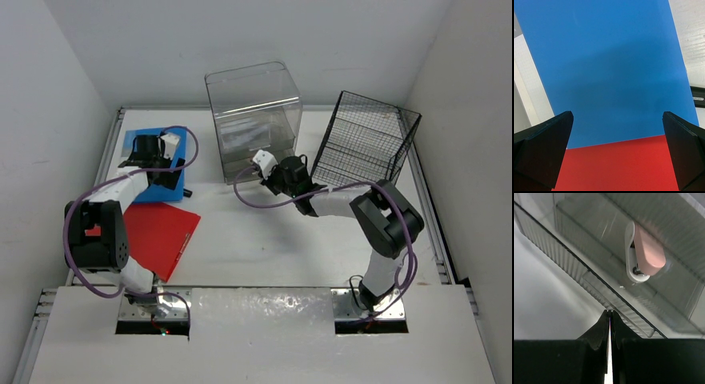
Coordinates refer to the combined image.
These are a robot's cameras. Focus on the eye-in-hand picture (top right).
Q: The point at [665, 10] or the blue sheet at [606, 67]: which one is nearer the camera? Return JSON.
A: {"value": "point at [665, 10]"}
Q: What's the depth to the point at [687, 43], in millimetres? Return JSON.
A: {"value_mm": 178}
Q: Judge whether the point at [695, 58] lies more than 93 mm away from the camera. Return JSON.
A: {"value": true}
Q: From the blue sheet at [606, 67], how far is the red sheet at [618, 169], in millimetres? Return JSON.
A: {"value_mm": 165}
